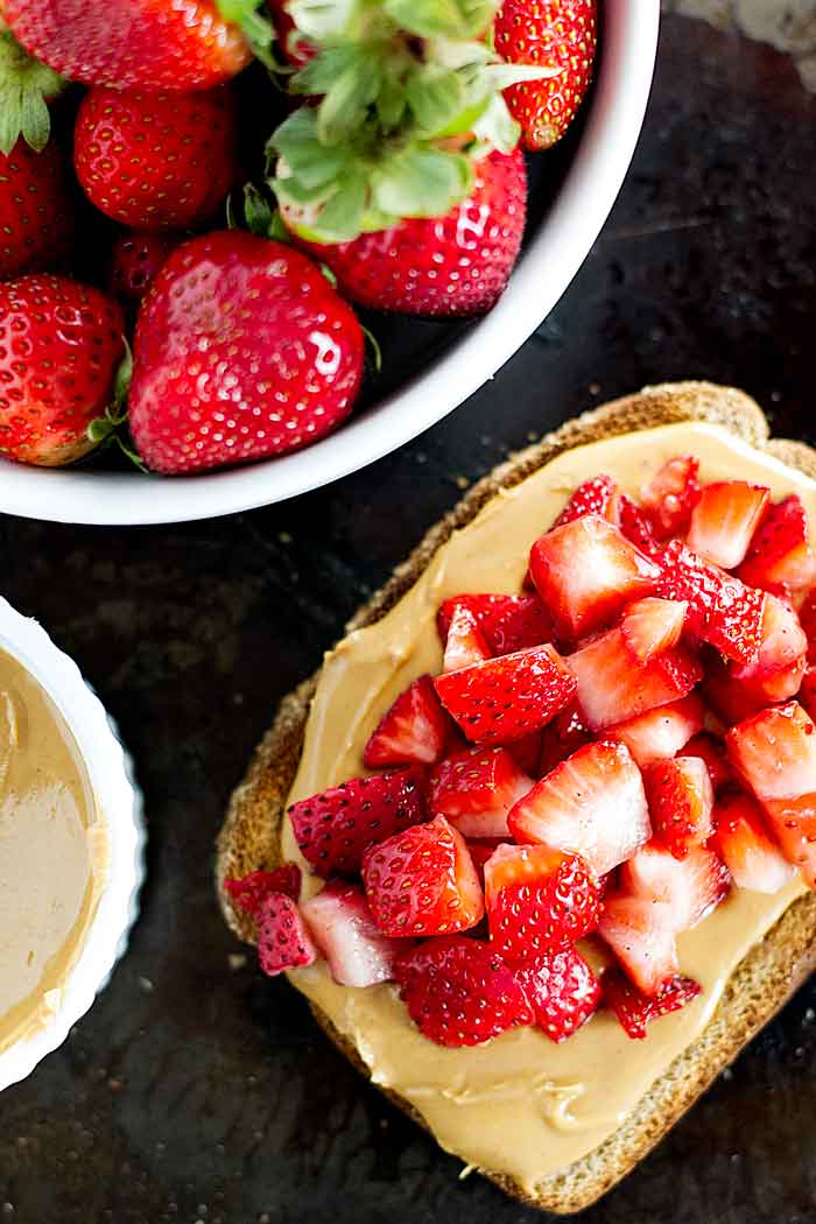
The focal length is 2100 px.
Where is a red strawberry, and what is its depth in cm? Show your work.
Pixel: (437, 250)
Endpoints: (339, 289), (525, 211)
Span in pixels = √((525 − 339)² + (289 − 211)²) = 202 px
Physical span ≈ 3.2 cm
Depth = focal length × physical span ÷ span in pixels = 2100 × 3.2 ÷ 202 = 33.3 cm
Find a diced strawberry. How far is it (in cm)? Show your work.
Pixel: (588, 807)
Endpoints: (510, 825), (645, 794)
Span in pixels = √((645 − 510)² + (825 − 794)²) = 139 px
Physical span ≈ 2.7 cm
Depth = focal length × physical span ÷ span in pixels = 2100 × 2.7 ÷ 139 = 40.8 cm
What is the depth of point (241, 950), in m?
0.470
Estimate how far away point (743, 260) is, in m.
0.474
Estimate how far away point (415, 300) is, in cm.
34.0
